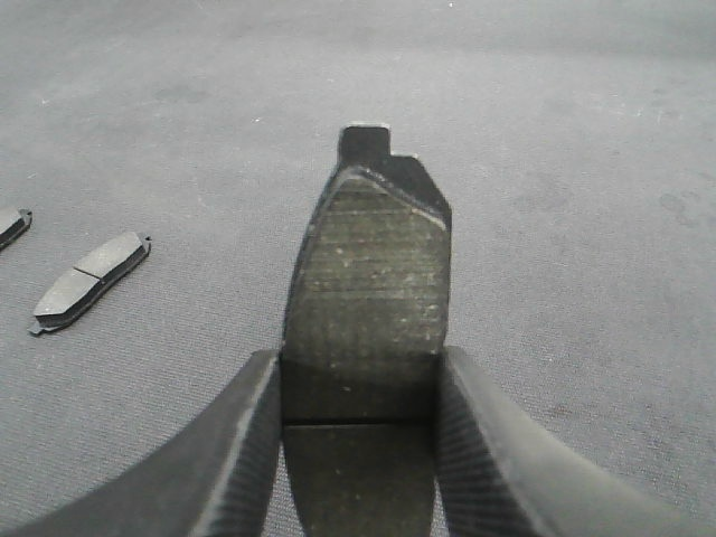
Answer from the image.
Question: Roughly how far is the point at (27,40) from the point at (376,461) in the actual scene? A rough figure will do. Don't use digits.
Answer: Ninety-six centimetres.

Question: The point at (27,40) — depth? A rough figure will do. Don't use digits.
Answer: Eighty-five centimetres.

Question: Which of the two, the point at (521,93) or the point at (572,160), is further from the camera?
Answer: The point at (521,93).

Question: Work out how far the point at (406,335) is from the camera's viewpoint. A rough figure will do. Don't use digits.
Answer: Twelve centimetres.

Question: Which one is farther, camera-wise: the point at (293,159) or the point at (346,76)?
Answer: The point at (346,76).

Question: the point at (376,461) further than 20 centimetres from cam
Answer: Nope.

